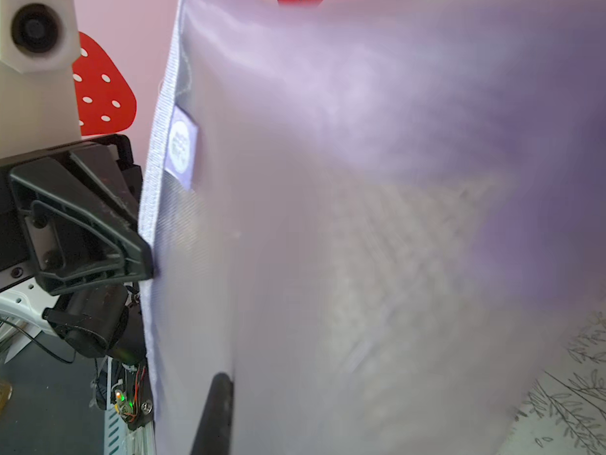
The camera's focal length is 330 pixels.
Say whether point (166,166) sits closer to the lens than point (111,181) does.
Yes.
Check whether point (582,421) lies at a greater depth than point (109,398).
No.
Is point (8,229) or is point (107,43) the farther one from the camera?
Point (107,43).
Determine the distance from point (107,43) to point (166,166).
21 inches.
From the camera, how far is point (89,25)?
18 inches.
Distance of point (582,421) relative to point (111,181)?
12 inches.
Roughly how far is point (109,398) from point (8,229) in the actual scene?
15 inches.
